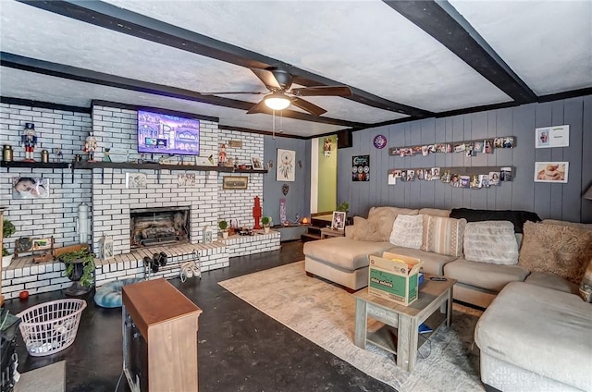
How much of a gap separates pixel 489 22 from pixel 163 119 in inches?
149

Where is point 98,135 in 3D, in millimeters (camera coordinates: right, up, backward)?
(-2521, 773, -3615)

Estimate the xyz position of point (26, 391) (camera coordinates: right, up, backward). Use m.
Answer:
(-1.70, -1.24, -1.79)

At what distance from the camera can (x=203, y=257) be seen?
4211mm

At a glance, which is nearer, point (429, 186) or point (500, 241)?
point (500, 241)

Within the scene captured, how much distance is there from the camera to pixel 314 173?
681 centimetres

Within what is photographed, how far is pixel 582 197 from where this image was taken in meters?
3.07

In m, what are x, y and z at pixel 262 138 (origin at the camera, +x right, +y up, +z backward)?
(-0.70, 1.20, -5.88)

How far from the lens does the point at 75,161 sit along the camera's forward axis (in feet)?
11.5

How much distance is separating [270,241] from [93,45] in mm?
3989

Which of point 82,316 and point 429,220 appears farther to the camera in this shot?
point 429,220

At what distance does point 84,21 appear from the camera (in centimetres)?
175

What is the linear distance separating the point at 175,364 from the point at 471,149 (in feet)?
13.6

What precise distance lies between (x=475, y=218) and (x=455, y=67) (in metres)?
1.85

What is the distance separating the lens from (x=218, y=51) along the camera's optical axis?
2.09 metres

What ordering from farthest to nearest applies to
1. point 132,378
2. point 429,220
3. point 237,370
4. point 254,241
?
point 254,241
point 429,220
point 237,370
point 132,378

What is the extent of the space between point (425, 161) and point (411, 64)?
7.45 ft

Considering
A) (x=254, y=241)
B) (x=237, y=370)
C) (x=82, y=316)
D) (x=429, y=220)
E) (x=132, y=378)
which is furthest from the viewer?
(x=254, y=241)

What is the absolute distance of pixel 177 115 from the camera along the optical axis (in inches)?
162

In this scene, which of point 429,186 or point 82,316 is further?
point 429,186

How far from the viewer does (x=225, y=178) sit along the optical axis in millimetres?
5402

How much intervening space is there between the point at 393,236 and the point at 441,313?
55.9 inches

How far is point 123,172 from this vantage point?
383 centimetres
